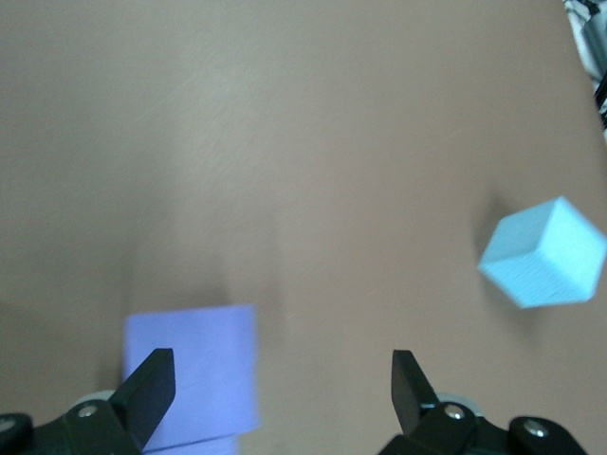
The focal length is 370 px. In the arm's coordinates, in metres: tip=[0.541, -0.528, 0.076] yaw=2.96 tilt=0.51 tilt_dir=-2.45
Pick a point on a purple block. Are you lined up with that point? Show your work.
Purple block: pixel (211, 340)
Where the gripper would land: (248, 362)
Error right in the picture: about -0.030 m
Error up in the picture: about 0.013 m
Picture right, in the arm's axes = (cos(yaw), sin(yaw)) = (cos(2.96), sin(2.96)) = (-0.984, 0.181)
Picture up, in the arm's axes = (-sin(yaw), cos(yaw)) = (-0.181, -0.984)
Move = error right * picture right + error up * picture up = -0.030 * (-0.984, 0.181) + 0.013 * (-0.181, -0.984) = (0.027, -0.018) m
Target = tip + move = (0.541, -0.528) + (0.027, -0.018) = (0.568, -0.546) m
Distance to move = sqrt(0.027^2 + (-0.018)^2) = 0.032 m
Lined up (within 0.02 m)? 0.032 >= 0.02, so no
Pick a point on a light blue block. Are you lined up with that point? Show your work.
Light blue block: pixel (544, 253)
Where the gripper would land: (248, 362)
Error right in the picture: about 0.213 m
Error up in the picture: about 0.072 m
Picture right, in the arm's axes = (cos(yaw), sin(yaw)) = (cos(2.96), sin(2.96)) = (-0.984, 0.181)
Picture up, in the arm's axes = (-sin(yaw), cos(yaw)) = (-0.181, -0.984)
Move = error right * picture right + error up * picture up = 0.213 * (-0.984, 0.181) + 0.072 * (-0.181, -0.984) = (-0.223, -0.032) m
Target = tip + move = (0.541, -0.528) + (-0.223, -0.032) = (0.318, -0.560) m
Distance to move = sqrt((-0.223)^2 + (-0.032)^2) = 0.225 m
Lined up (within 0.02 m)? 0.225 >= 0.02, so no
